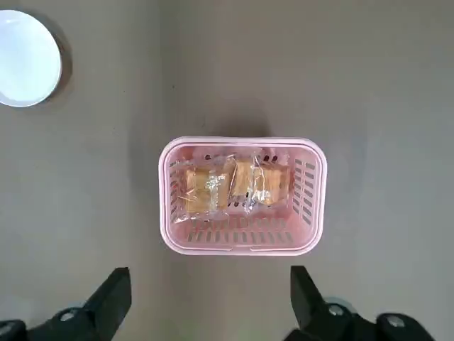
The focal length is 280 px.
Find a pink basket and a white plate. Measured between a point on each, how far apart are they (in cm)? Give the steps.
Pink basket: at (289, 231), depth ≈ 47.9 cm
White plate: at (30, 58), depth ≈ 56.0 cm
Gap in the image plane ≈ 61.2 cm
Depth gap = 56.0 - 47.9 = 8.1 cm
Distance = sqrt(gap in the image plane^2 + depth gap^2) = sqrt(61.2^2 + 8.1^2) = 61.7 cm
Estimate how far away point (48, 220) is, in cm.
62.0
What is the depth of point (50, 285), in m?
0.645
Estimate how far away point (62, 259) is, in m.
0.635
